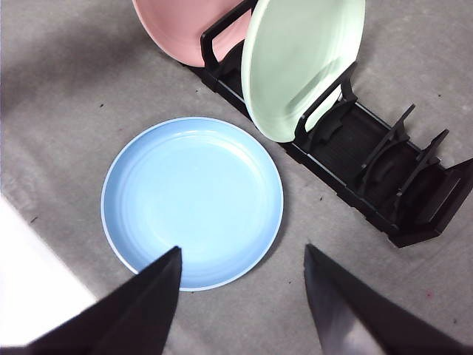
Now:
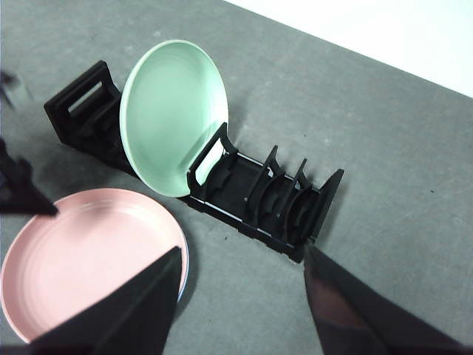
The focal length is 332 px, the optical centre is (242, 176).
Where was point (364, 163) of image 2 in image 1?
out of view
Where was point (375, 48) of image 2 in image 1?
out of view
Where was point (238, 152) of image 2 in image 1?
[356, 102]
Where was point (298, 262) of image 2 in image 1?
[398, 247]
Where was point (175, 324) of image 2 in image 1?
[253, 276]
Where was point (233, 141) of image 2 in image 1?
[352, 86]
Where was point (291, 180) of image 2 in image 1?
[414, 149]
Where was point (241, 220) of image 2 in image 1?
[345, 185]
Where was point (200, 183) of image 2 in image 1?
[306, 131]
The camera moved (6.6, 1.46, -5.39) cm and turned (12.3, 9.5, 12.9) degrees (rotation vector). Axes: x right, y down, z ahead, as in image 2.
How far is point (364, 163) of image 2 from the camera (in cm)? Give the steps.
Same point in image 1: out of view, so can't triangulate
Depth by eye ≈ 56.4 cm
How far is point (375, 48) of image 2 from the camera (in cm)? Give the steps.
Same point in image 1: out of view, so can't triangulate
Depth by eye ≈ 72.0 cm
